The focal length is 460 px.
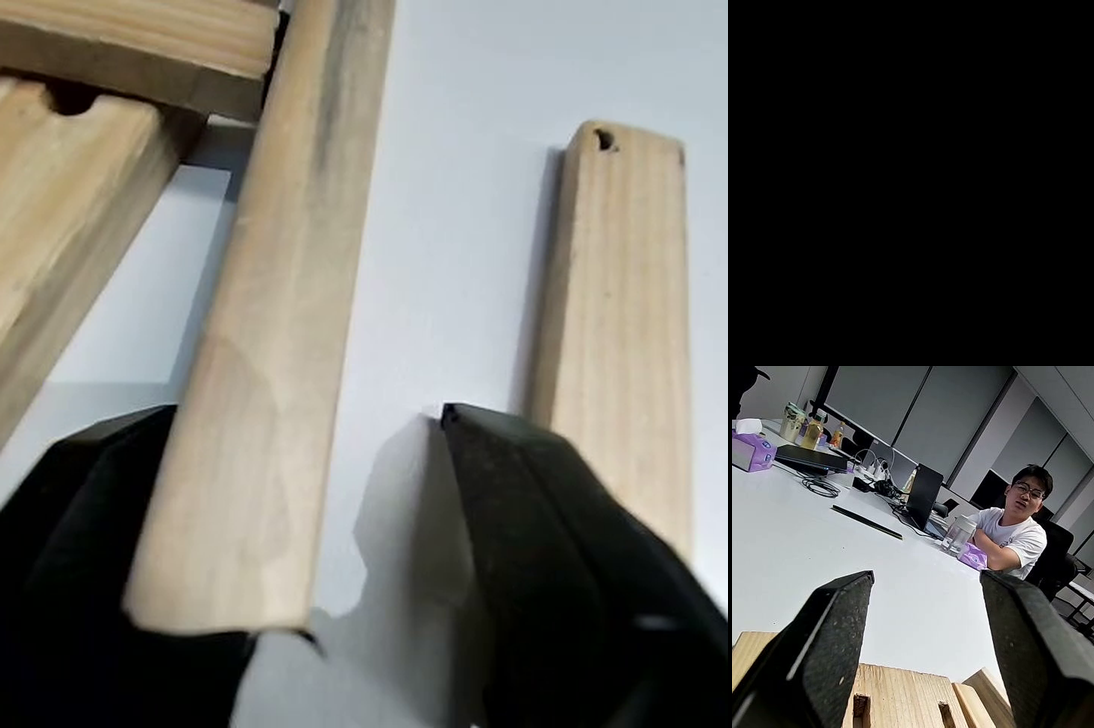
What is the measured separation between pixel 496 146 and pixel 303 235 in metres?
0.081

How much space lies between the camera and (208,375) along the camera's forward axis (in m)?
0.068

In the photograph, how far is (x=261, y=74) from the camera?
0.344 feet

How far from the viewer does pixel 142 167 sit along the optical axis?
10.6cm

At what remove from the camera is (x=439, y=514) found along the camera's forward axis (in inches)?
3.68

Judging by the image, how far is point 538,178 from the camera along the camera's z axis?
138 mm

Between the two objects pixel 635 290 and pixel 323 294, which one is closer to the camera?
pixel 323 294

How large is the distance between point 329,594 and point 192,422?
1.71 inches

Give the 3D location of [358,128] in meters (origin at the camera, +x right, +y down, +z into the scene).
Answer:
(-0.001, -0.049, 0.099)

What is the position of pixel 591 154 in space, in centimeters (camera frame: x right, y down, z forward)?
(5.9, -5.4, 12.8)

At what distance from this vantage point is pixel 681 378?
0.103 meters

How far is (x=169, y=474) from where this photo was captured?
6.1 centimetres

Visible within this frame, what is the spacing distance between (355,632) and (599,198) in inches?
4.54

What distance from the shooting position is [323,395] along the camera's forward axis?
0.234ft

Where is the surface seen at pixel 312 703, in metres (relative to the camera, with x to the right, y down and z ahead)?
(-0.008, 0.057, 0.074)

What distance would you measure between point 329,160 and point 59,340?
0.068 meters

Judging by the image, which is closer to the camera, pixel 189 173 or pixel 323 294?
pixel 323 294

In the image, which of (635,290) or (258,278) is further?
(635,290)

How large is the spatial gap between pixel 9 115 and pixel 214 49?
0.048m

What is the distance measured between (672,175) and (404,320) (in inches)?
3.25

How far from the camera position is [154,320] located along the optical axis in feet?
0.342
